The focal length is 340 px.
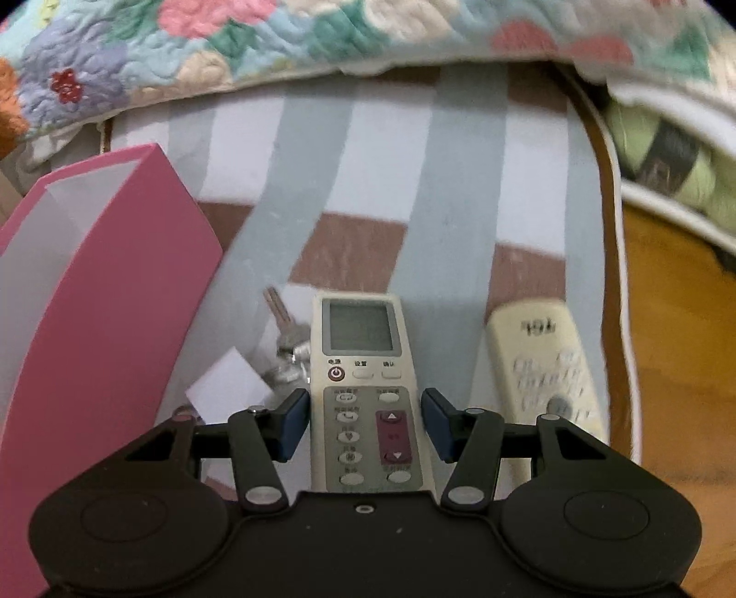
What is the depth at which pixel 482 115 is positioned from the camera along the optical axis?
238mm

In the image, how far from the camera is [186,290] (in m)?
0.21

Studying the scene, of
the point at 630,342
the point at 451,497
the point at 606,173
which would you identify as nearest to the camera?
the point at 451,497

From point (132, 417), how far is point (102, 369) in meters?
0.04

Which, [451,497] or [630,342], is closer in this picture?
[451,497]

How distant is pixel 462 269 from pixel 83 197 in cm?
32.0

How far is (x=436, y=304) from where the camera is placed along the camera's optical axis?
21.1 centimetres

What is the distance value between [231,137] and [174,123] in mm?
80

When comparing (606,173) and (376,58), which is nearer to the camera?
(376,58)

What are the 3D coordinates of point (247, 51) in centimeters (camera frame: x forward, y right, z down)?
(20.4, -9.3, -21.8)

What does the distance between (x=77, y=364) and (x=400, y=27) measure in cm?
26.8

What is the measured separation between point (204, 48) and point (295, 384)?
282 mm

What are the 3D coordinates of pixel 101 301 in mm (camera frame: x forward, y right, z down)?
(141, -135, -9)

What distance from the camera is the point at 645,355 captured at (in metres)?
0.18

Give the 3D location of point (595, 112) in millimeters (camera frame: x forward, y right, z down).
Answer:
(210, 205, -182)

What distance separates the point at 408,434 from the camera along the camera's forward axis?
126mm

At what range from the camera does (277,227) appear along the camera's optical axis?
0.26 m

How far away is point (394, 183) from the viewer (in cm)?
25.3

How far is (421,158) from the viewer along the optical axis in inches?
9.85

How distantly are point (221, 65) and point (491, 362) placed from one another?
0.31 metres

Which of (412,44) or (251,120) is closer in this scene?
(412,44)

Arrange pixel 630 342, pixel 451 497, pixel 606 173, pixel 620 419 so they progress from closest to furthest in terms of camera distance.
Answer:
pixel 451 497
pixel 620 419
pixel 630 342
pixel 606 173

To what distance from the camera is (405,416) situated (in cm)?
12.9
